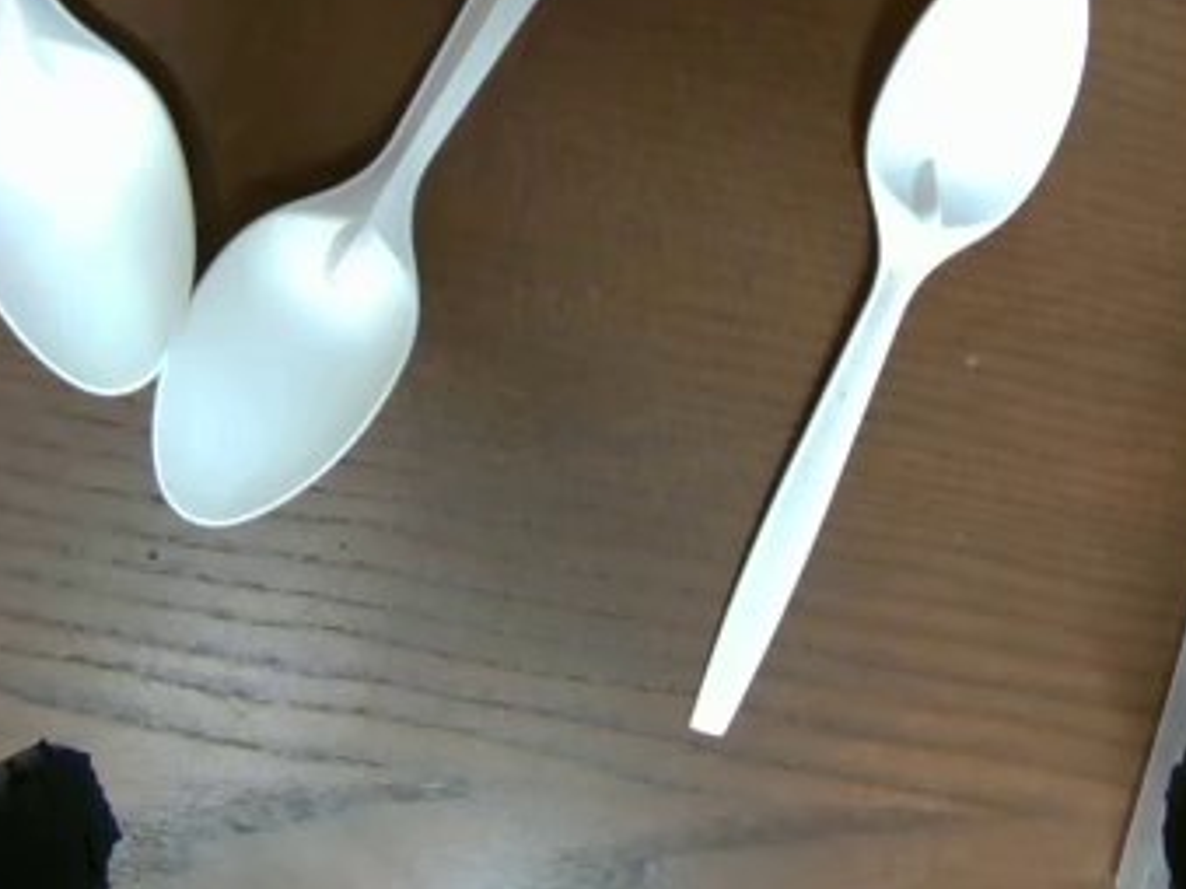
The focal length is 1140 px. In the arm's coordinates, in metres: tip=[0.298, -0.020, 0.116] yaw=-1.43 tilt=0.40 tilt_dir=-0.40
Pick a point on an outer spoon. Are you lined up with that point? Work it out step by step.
Outer spoon: at (54, 194)
Going straight down, the gripper lands at: (478, 504)
Error right in the image ≈ -0.071 m
Error up in the image ≈ 0.056 m
Image right, in the arm's axes = (cos(yaw), sin(yaw)) = (cos(-1.43), sin(-1.43)) = (0.140, -0.990)
Image up, in the arm's axes = (-sin(yaw), cos(yaw)) = (0.990, 0.140)
Move = error right × image right + error up × image up = -0.071 × (0.140, -0.990) + 0.056 × (0.990, 0.140) = (0.045, 0.078) m
New position = tip + move = (0.298, -0.020) + (0.045, 0.078) = (0.343, 0.058) m
Distance to move = √(0.045² + 0.078²) = 0.090 m
Lined up (within 0.02 m)? 0.090 ≥ 0.02, so no
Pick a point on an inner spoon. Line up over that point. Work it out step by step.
Inner spoon: at (299, 376)
Going straight down, the gripper lands at: (478, 504)
Error right in the image ≈ -0.032 m
Error up in the image ≈ 0.026 m
Image right, in the arm's axes = (cos(yaw), sin(yaw)) = (cos(-1.43), sin(-1.43)) = (0.140, -0.990)
Image up, in the arm's axes = (-sin(yaw), cos(yaw)) = (0.990, 0.140)
Move = error right × image right + error up × image up = -0.032 × (0.140, -0.990) + 0.026 × (0.990, 0.140) = (0.021, 0.035) m
New position = tip + move = (0.298, -0.020) + (0.021, 0.035) = (0.319, 0.015) m
Distance to move = √(0.021² + 0.035²) = 0.041 m
Lined up to begin with (within 0.02 m)? 0.041 ≥ 0.02, so no
